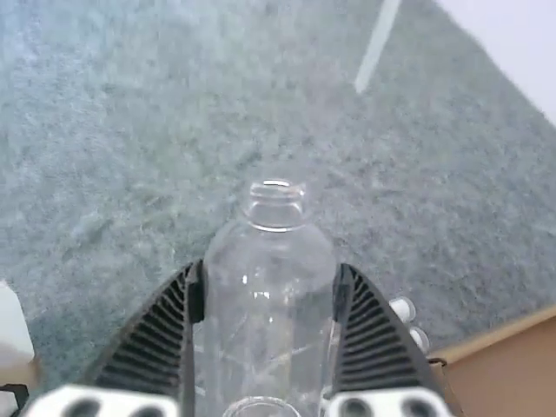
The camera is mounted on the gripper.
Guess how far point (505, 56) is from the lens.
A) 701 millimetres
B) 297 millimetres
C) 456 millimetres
C
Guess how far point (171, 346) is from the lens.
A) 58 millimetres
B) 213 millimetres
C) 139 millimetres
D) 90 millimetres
D
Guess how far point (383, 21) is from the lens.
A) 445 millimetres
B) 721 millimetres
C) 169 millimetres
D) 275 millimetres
A
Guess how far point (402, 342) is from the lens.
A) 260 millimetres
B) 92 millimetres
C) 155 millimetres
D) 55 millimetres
B
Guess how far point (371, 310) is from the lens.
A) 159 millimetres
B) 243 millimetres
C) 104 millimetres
C
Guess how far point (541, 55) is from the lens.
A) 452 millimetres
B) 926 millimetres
A
